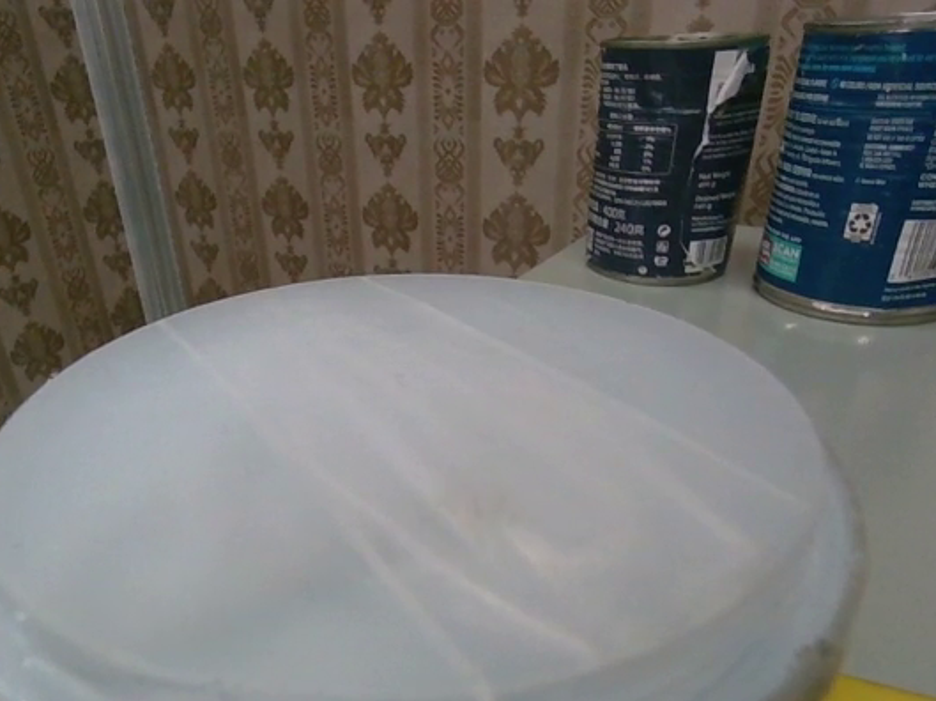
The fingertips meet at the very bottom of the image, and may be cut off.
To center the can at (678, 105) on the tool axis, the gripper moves 11.9 cm to the right and 7.1 cm up.
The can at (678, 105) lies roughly 29.4 cm from the fingertips.
